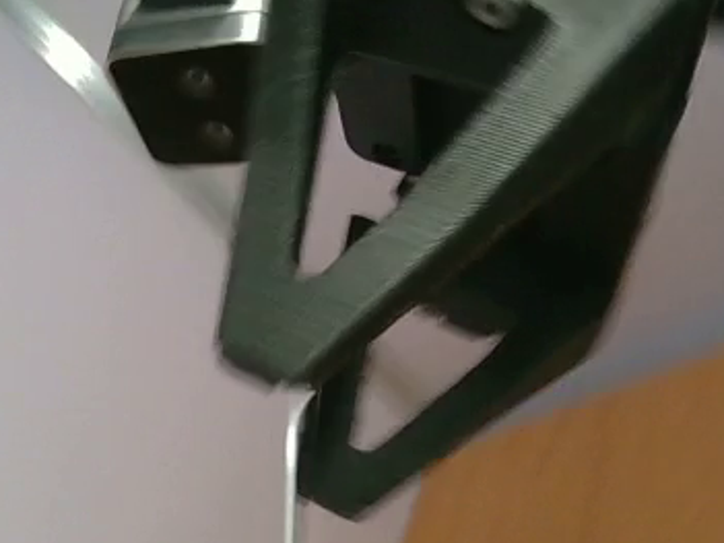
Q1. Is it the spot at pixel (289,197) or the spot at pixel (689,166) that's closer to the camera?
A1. The spot at pixel (289,197) is closer to the camera.

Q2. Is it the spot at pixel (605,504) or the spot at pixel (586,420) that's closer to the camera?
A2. The spot at pixel (605,504) is closer to the camera.

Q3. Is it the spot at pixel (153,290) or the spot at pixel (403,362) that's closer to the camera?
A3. The spot at pixel (153,290) is closer to the camera.

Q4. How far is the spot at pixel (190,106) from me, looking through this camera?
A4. About 20.0 cm.

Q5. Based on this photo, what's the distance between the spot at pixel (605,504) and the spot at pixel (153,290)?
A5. The distance is about 52.2 cm.

